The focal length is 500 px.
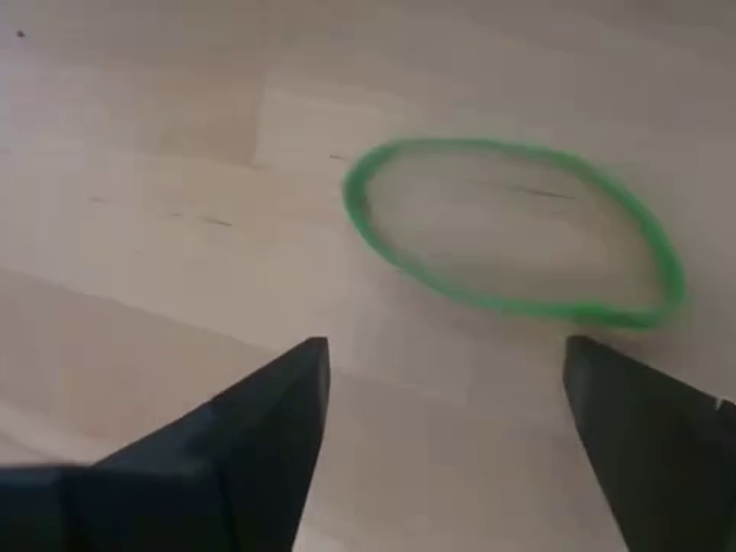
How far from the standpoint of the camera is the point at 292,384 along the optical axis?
3.09 inches

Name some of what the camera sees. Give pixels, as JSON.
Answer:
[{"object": "green oval band", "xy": [509, 232]}]

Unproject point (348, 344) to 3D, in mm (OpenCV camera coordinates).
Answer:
(-5, 17, 127)

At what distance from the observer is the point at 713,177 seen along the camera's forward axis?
9.2 cm

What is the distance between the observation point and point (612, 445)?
0.274 ft

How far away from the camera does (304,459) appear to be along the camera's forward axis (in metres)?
0.087

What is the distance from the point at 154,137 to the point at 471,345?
0.337 ft

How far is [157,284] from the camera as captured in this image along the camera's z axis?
149 millimetres

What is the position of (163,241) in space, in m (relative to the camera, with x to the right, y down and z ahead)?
(-0.058, -0.010, 0.146)

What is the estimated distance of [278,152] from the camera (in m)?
0.128

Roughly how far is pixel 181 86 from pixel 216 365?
0.251 feet

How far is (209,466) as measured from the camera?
0.055 meters

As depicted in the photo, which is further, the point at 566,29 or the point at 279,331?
the point at 279,331

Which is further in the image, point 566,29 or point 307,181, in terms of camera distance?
point 307,181

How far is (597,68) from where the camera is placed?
0.097 metres

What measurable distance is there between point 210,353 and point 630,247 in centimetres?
11.1

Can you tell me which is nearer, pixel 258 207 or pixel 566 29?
pixel 566 29

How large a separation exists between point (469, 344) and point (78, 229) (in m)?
0.123
